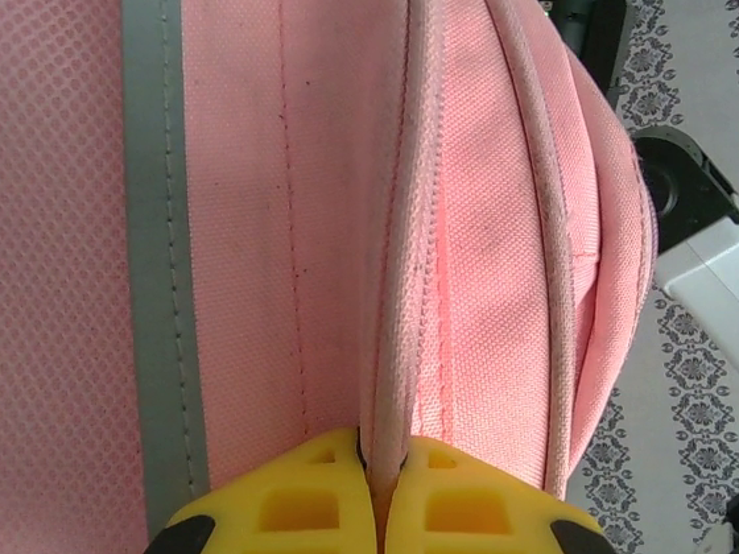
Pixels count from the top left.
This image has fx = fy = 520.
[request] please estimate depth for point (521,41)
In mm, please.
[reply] around 107 mm
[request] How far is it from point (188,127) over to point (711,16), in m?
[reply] around 0.785 m
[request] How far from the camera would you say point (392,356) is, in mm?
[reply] around 72 mm
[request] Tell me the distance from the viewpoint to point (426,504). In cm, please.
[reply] around 6.9 cm
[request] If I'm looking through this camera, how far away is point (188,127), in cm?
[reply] around 8.5 cm
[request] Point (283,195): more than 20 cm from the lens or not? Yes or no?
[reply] no
